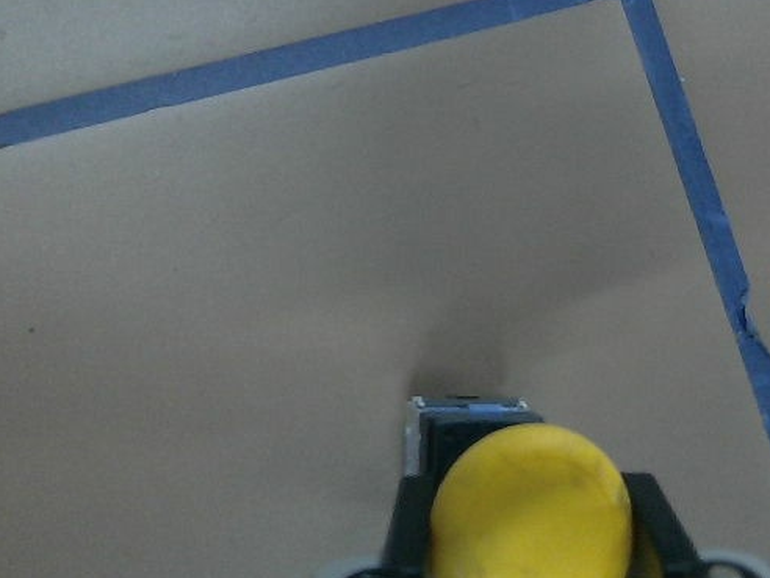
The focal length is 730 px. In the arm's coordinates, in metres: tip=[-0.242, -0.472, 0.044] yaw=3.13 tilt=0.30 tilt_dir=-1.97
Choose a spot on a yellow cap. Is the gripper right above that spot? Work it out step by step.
Yellow cap: at (528, 547)
Going straight down, the gripper lands at: (526, 520)
Error right in the image ~ -0.004 m
Error up in the image ~ 0.000 m
Image right, in the arm's axes = (cos(yaw), sin(yaw)) = (cos(3.13), sin(3.13)) = (-1.000, 0.012)
Image up, in the arm's axes = (-sin(yaw), cos(yaw)) = (-0.012, -1.000)
Move = error right * image right + error up * image up = -0.004 * (-1.000, 0.012) + 0.000 * (-0.012, -1.000) = (0.004, 0.000) m
Target = tip + move = (-0.242, -0.472) + (0.004, 0.000) = (-0.238, -0.472) m
Length of the move = sqrt(0.004**2 + 0.000**2) = 0.004 m
Lined up (within 0.02 m)? 0.004 < 0.02, so yes
